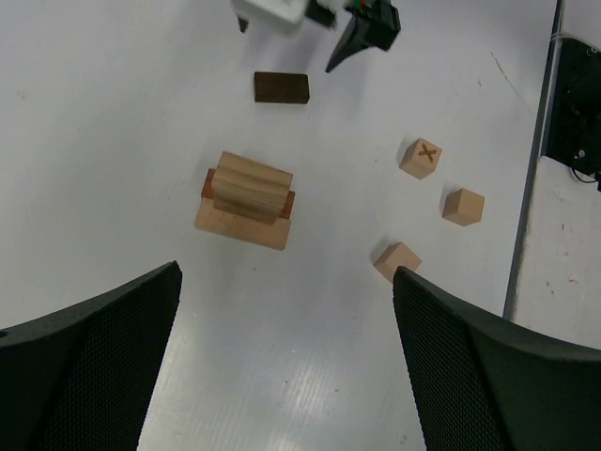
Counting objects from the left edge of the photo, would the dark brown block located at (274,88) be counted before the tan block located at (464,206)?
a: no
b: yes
b
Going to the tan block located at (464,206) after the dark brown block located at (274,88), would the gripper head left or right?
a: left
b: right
b
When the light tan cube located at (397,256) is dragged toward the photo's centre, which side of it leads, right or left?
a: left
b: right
a
